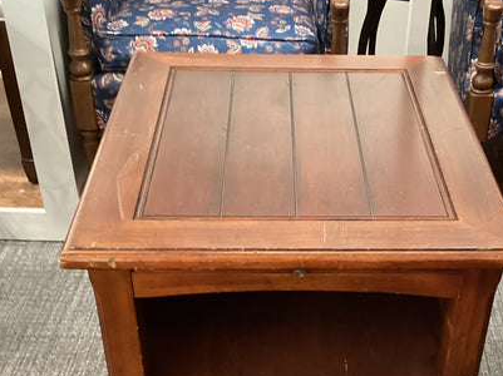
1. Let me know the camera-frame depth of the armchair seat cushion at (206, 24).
239cm
